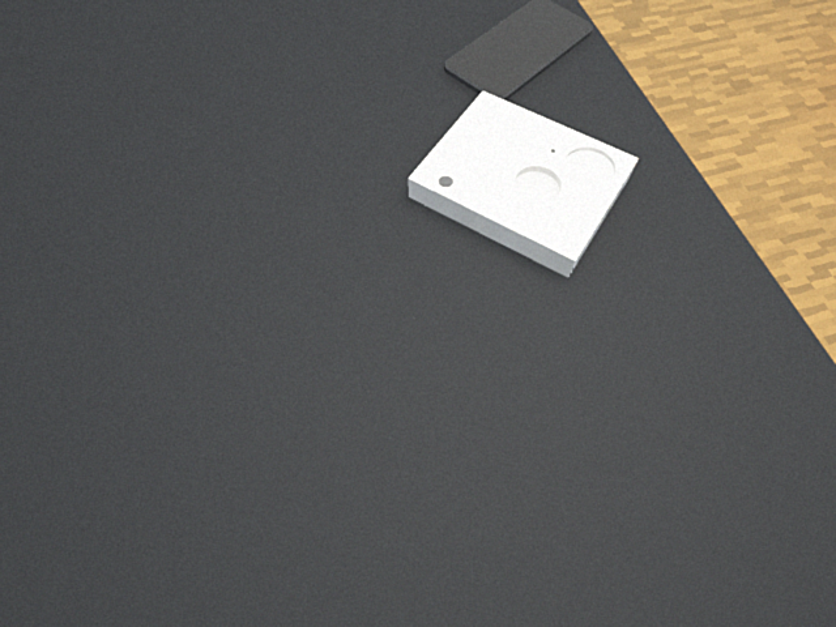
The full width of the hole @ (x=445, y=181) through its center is 0.013 m.
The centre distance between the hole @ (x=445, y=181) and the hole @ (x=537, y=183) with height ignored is 0.073 m.
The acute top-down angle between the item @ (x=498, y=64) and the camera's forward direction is 43°.
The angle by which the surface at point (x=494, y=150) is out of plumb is 90°.
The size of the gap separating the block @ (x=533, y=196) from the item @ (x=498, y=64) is 0.014 m.
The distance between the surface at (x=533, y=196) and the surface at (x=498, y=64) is 0.169 m.
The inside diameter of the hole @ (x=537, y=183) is 0.038 m.
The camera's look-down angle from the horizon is 61°.
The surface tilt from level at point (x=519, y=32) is 0°.
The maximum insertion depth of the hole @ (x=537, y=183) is 0.007 m.
